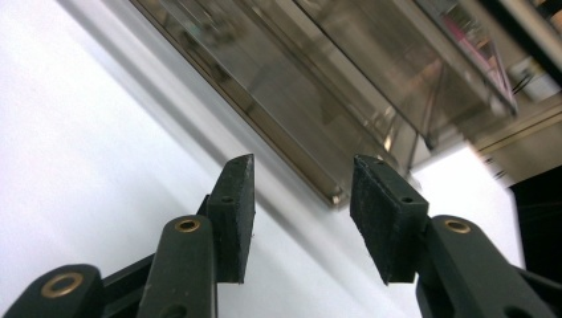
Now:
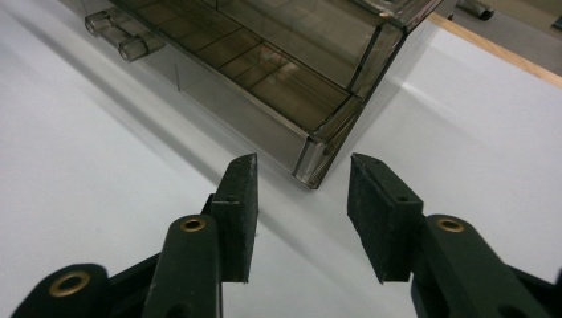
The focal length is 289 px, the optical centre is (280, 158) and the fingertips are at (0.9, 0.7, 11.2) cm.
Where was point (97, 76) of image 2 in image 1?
[102, 34]
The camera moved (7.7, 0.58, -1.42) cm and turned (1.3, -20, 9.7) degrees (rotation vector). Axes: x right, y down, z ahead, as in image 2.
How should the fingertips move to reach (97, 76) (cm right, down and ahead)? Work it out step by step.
Same point in image 1: (102, 34)
Lens distortion: small
Corrected for the turn = (102, 34) rotated by (-1.3, 20, -9.7) degrees = (207, 78)
Disparity in x = 207 - 97 = 110 px
Pixels from centre = 207 - 280 = -73 px
Depth = (focal length × move right - pixels from centre × move ahead) / disparity = (289 × 7.7 - (-73) × (-1.42)) / 110 = (2225.3 - 103.66) / 110 = 2121.64 / 110 = 19.3 cm
Right of the camera = (x - centre x) × depth / focal length = (97 - 280) × 19.3 / 289 = -12.2 cm
Down from the camera = (y - centre y) × depth / focal length = (76 - 158) × 19.3 / 289 = -5.5 cm
Offset = (right, down, depth) - fingertips = (-12.2, -5.5, 19.3) - (0.9, 0.7, 11.2) = (-13.1, -6.2, 8.1) cm
Between the fingers? no
